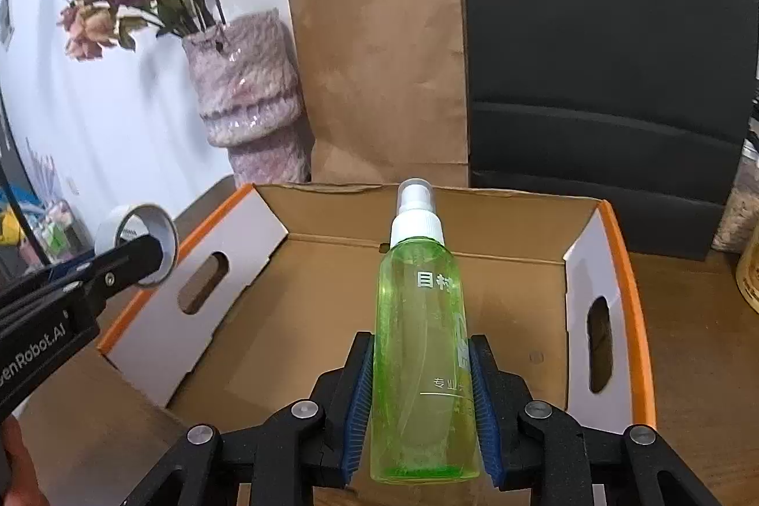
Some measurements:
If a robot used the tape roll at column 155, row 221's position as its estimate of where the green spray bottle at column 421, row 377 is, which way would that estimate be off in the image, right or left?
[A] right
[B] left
B
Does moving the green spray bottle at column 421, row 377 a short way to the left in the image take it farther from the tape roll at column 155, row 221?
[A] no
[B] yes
A
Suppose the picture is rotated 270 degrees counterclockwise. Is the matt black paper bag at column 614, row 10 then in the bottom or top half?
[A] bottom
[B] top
A
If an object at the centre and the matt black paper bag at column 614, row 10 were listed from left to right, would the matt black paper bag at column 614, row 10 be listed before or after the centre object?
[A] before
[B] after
B
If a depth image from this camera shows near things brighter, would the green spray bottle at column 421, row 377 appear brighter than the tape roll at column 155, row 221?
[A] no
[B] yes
B
